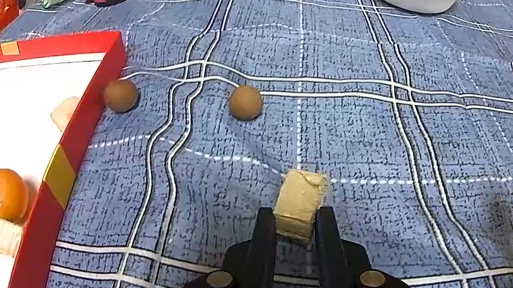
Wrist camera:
Judging from the image, the pale tan chunk is about 1 inch long.
The picture puts the tabletop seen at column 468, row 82 at a depth of 10 inches.
